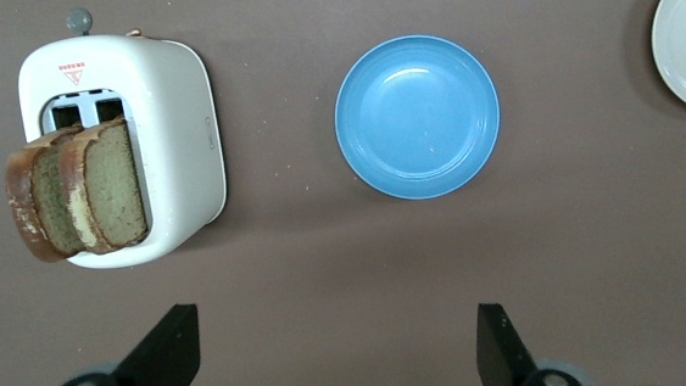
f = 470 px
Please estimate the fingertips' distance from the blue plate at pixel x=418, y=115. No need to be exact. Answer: approx. 435 mm
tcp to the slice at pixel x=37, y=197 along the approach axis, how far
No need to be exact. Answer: approx. 207 mm
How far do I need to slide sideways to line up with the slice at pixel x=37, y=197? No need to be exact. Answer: 254 mm left
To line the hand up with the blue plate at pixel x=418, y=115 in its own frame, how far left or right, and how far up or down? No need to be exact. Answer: 70 mm right / 50 mm up
